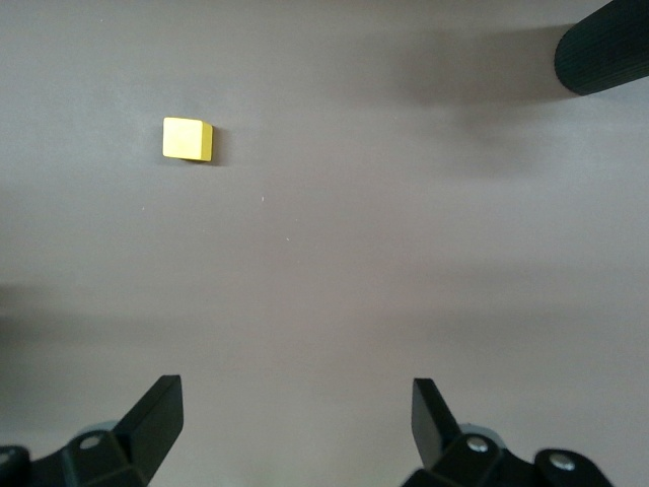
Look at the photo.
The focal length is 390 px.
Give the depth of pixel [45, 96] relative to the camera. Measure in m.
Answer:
around 0.538 m
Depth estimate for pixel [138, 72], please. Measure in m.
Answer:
around 0.533 m
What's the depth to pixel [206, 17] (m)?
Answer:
around 0.522 m
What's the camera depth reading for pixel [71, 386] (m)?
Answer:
around 0.612 m
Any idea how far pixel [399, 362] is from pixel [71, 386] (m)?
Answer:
around 0.515 m
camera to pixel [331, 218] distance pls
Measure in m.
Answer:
around 0.569 m
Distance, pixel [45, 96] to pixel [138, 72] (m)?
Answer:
around 0.135 m
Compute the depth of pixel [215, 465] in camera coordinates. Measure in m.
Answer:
around 0.637 m
